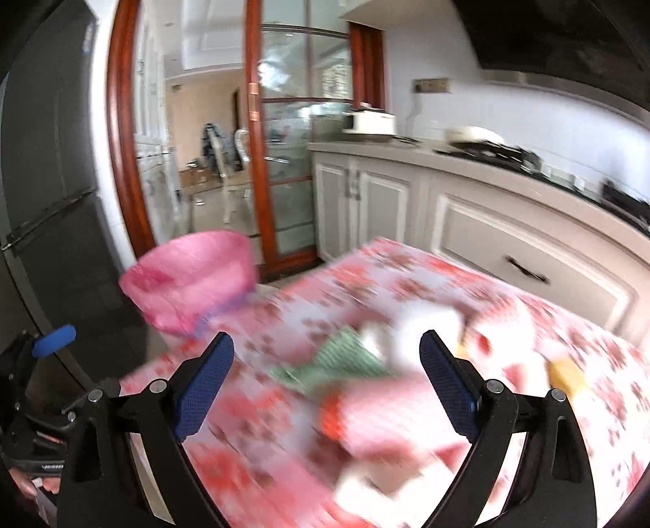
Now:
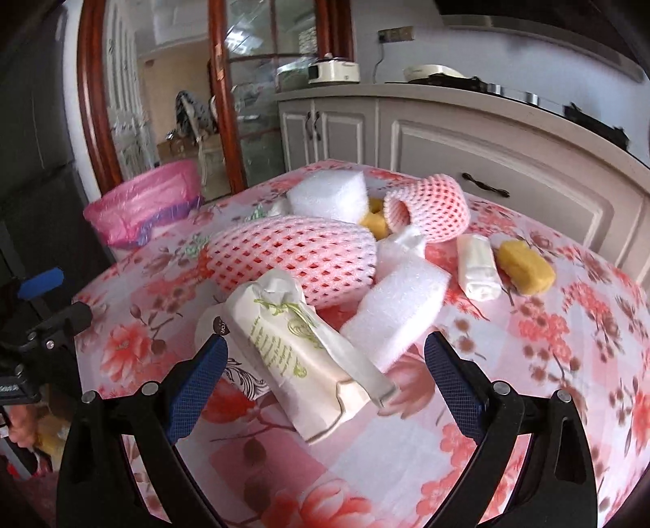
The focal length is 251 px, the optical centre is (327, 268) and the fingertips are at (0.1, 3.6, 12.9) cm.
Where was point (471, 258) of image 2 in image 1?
[527, 382]
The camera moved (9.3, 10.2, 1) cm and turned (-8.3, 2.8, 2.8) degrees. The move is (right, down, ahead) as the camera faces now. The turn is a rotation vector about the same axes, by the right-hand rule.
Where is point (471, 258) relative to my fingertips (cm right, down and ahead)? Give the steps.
Same point in image 1: (527, 382)
Lens distortion: too large to triangulate
Depth by eye ~ 21.5 cm
Right of the camera ~ 13.9 cm
Down from the camera ~ -0.9 cm
From the fingertips = (right, down, depth) - fingertips = (13.9, -0.9, 21.5) - (0.1, 3.6, 12.9) = (13.8, -4.5, 8.6) cm
If I closed now, would that point be between the fingertips? no
